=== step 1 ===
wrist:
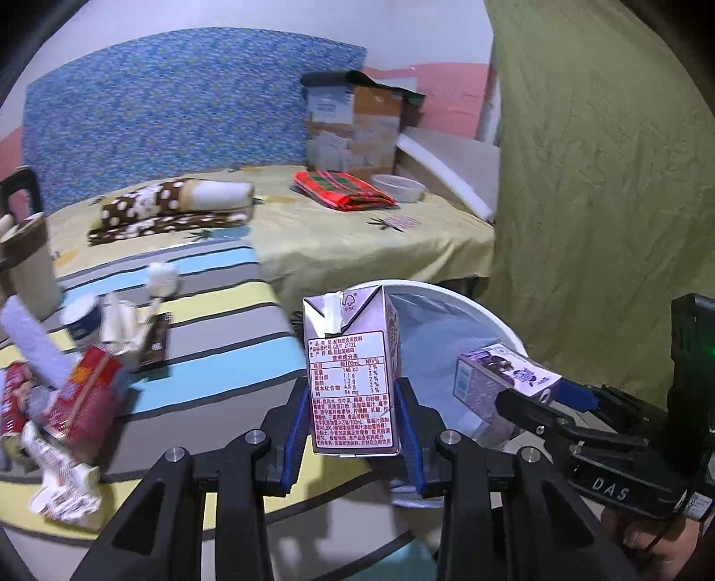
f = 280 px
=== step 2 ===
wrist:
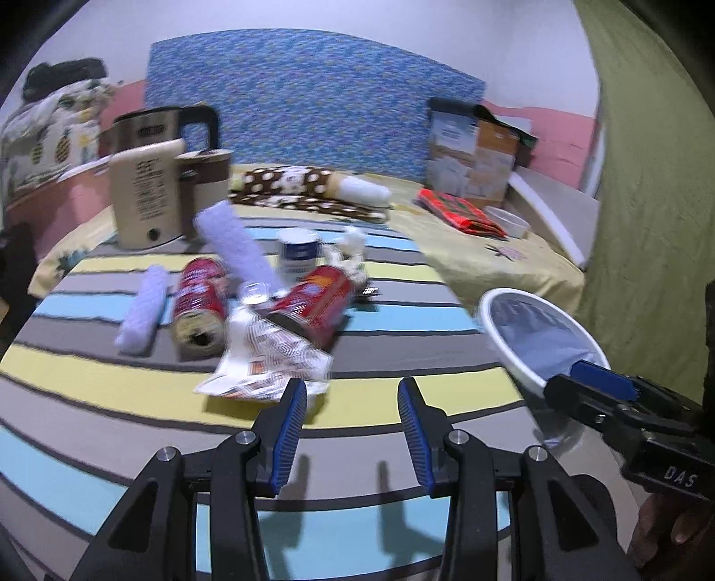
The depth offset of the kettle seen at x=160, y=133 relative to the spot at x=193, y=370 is 66mm.
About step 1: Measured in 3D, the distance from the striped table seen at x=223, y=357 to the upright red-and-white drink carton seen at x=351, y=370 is 163mm.
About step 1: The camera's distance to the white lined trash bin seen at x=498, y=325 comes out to 315mm.
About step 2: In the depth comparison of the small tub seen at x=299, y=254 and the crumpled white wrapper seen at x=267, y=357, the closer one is the crumpled white wrapper.
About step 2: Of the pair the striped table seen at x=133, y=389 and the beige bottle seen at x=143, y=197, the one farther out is the beige bottle.
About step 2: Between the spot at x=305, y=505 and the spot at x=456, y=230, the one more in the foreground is the spot at x=305, y=505.
